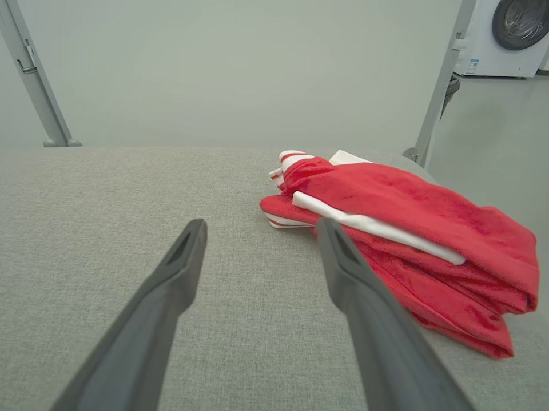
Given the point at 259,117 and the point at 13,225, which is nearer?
the point at 13,225

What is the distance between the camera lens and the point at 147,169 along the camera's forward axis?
0.356m

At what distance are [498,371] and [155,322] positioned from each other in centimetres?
22.5

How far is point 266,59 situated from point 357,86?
0.669ft

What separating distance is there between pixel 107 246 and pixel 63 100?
2.164 feet

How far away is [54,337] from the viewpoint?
0.182 meters

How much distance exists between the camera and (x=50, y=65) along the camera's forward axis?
623 mm

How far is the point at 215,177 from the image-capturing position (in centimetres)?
34.7

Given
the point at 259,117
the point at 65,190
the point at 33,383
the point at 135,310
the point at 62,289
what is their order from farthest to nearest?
the point at 259,117 → the point at 65,190 → the point at 62,289 → the point at 33,383 → the point at 135,310

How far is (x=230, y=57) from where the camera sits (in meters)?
0.594

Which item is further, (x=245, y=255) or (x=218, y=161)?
(x=218, y=161)

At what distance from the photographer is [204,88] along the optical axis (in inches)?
25.20

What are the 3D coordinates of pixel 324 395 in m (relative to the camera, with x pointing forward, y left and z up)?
(0.169, -0.030, -0.114)

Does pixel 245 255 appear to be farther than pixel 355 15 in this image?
No

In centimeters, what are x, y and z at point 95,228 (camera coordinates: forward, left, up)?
(26.0, 17.4, -2.2)

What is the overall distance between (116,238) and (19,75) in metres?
0.701

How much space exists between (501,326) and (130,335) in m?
0.229

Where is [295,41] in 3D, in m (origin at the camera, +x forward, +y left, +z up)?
(0.569, -0.044, 0.332)

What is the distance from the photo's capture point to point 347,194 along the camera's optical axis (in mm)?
230

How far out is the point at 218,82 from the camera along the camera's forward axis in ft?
2.066

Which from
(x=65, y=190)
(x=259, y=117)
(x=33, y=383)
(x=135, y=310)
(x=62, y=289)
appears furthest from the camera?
(x=259, y=117)

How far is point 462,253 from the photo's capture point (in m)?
0.194

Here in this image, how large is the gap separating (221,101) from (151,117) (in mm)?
192
